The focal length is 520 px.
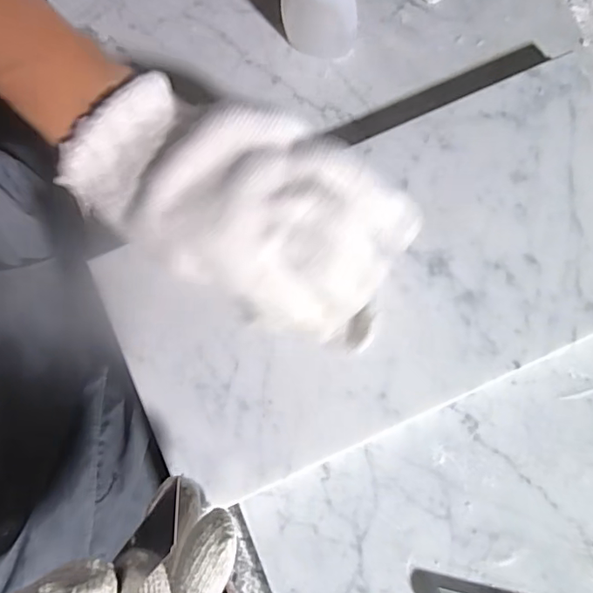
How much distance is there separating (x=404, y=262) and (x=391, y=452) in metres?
0.105

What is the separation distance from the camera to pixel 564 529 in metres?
0.275

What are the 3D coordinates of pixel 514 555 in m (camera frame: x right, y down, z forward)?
(0.118, 0.140, 0.274)

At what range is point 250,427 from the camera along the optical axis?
0.271 metres

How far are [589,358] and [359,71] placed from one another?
220mm

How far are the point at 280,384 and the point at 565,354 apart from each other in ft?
0.538

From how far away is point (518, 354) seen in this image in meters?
0.272

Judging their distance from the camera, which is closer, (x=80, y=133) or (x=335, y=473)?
(x=80, y=133)

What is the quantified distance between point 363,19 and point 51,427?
1.103 ft

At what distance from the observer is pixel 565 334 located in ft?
0.894

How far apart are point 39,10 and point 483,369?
27.2 cm

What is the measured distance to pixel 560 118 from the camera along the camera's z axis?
29.3 cm

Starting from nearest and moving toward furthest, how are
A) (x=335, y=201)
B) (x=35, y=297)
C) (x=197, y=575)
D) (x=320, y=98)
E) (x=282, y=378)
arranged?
(x=197, y=575), (x=335, y=201), (x=282, y=378), (x=320, y=98), (x=35, y=297)

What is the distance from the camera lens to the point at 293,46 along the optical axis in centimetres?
33.0

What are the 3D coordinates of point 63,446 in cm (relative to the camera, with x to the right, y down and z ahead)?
(-15.9, 10.3, 35.7)

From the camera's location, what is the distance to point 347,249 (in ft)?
0.771

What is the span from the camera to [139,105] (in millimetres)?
229

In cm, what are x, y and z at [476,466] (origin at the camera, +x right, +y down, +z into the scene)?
(10.0, 9.4, 28.3)

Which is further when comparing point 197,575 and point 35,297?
point 35,297

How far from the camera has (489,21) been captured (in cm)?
32.4

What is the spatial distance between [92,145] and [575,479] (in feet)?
0.976

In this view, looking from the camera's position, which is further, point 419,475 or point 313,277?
point 419,475

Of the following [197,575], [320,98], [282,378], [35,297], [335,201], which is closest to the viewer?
[197,575]
